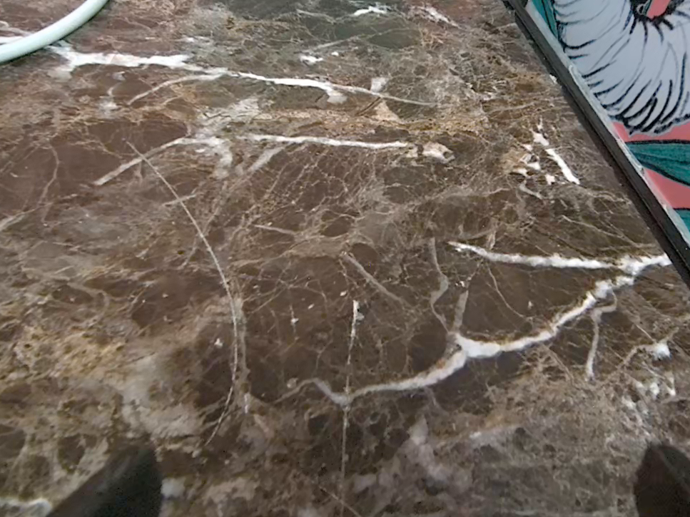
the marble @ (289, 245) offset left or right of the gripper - 4.7 cm to the left
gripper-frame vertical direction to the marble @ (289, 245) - down
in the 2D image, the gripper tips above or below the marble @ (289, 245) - below
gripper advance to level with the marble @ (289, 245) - 11.3 cm
